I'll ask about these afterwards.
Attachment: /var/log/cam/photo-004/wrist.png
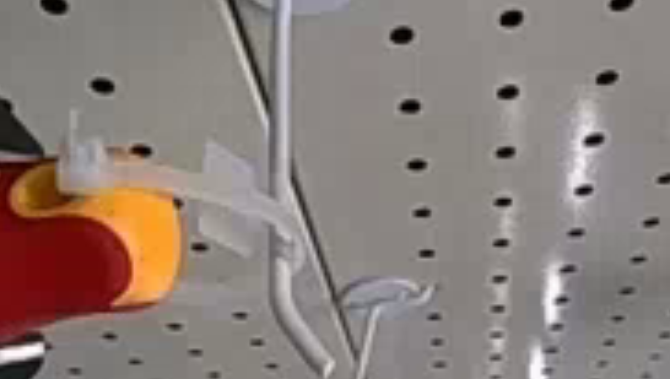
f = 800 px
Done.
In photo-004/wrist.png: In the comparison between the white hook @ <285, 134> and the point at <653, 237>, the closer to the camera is the white hook @ <285, 134>.
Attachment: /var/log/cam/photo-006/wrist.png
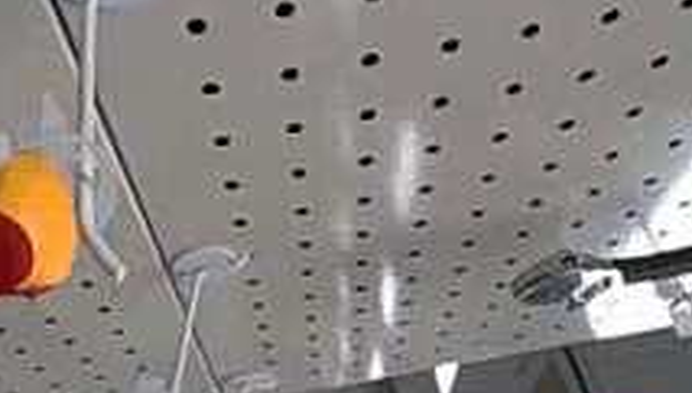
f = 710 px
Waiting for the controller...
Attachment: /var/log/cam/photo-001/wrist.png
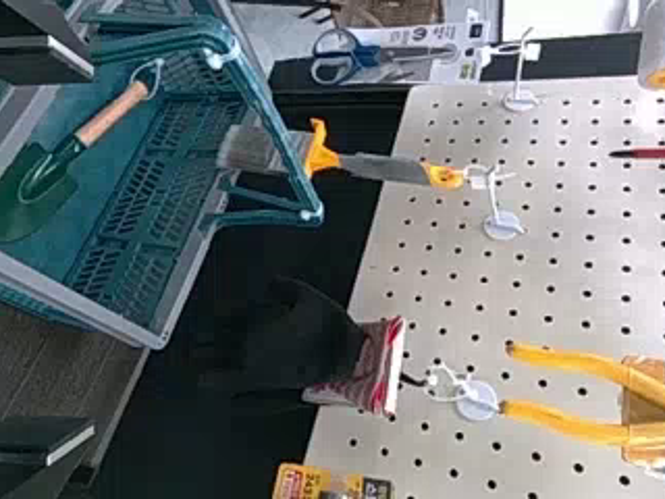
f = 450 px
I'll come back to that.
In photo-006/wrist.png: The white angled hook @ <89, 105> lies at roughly 0.171 meters from the camera.
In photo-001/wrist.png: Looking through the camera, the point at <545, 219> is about 0.456 meters away.
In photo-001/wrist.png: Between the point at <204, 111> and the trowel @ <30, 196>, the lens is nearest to the trowel @ <30, 196>.
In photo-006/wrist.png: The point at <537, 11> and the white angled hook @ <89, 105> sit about 0.162 meters from each other.
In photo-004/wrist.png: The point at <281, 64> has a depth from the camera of 0.174 meters.
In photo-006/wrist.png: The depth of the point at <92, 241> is 0.152 meters.
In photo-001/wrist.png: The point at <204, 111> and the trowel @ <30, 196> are 0.223 meters apart.
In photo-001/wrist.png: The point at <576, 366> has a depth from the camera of 0.305 meters.
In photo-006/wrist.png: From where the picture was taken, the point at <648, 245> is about 0.436 meters away.
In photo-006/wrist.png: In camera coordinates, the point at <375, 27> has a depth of 0.247 meters.
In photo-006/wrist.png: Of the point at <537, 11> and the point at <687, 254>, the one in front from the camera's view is the point at <537, 11>.
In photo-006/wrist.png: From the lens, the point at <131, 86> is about 0.241 meters away.
